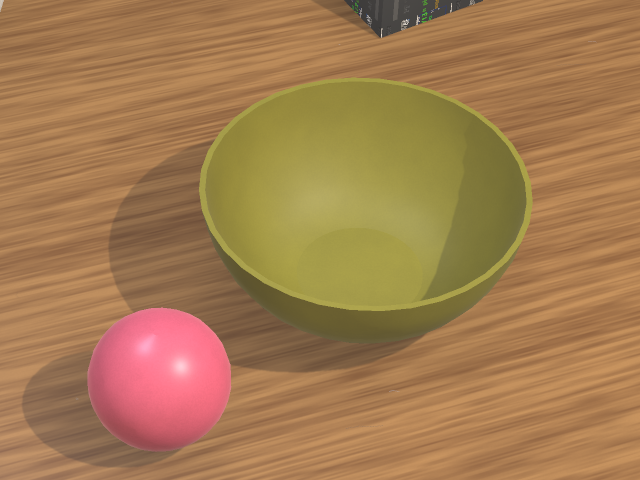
Checking: how far is pixel <366, 242> from my camera right now in m?
Answer:
About 0.869 m
Please tell me the depth of the ball at <159, 379> as seen from the camera. Report lengths in m.
Answer:
About 0.729 m
Looking at this photo, what's the depth of the bowl at <364, 207> in m?
Answer:
About 0.882 m
Which one is closer up, pixel <158, 291> or pixel <167, 396>?
Answer:
Pixel <167, 396>
